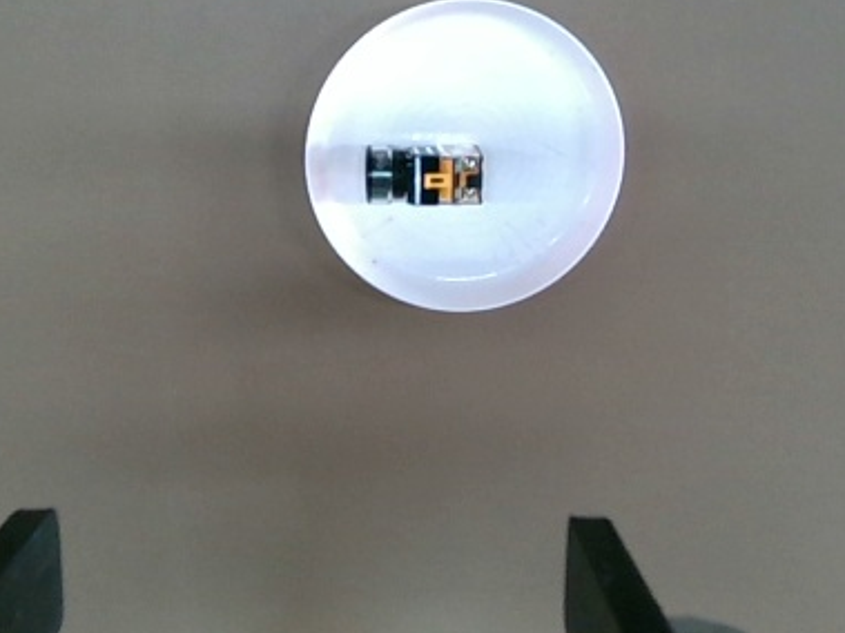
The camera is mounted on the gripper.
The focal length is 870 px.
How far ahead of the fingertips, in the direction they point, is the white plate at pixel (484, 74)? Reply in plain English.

The white plate is 34.6 cm ahead.

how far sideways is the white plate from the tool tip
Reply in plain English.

Roughly 7.5 cm right for the white plate.

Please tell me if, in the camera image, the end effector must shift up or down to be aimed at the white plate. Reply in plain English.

That's a move up.

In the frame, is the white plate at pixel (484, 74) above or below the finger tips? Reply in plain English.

In the frame, the white plate at pixel (484, 74) is above the finger tips.

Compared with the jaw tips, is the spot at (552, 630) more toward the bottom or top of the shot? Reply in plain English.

The spot at (552, 630) is closer to the bottom edge than the jaw tips.

